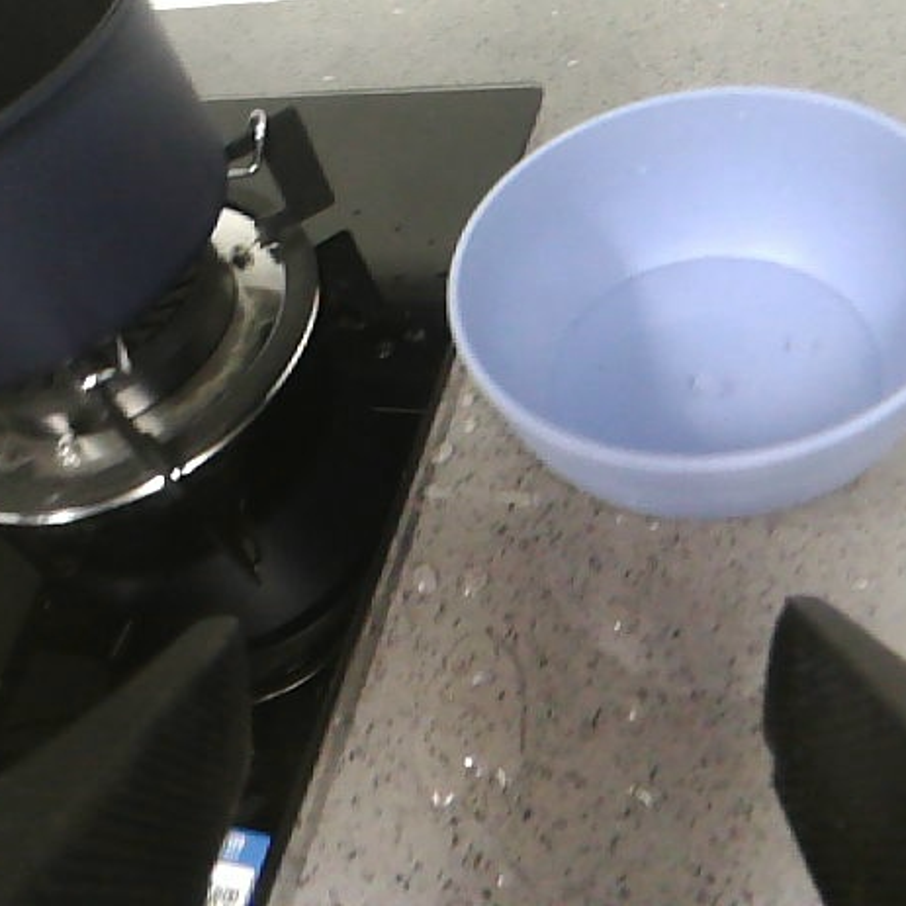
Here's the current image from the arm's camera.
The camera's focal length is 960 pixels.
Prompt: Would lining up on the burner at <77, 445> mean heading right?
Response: no

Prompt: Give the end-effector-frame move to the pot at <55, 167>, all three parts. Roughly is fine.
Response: Seen from the gripper's frame, the fingertips reach the pot at <55, 167> by moving 0.13 meters to the left, 0.04 meters up and 0.18 meters forward.

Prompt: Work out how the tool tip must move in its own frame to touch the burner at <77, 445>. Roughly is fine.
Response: The TCP reaches the burner at <77, 445> after a tool-frame translation of 0.16 meters to the left, 0.06 meters down and 0.24 meters forward.

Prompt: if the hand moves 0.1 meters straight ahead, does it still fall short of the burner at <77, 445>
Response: yes

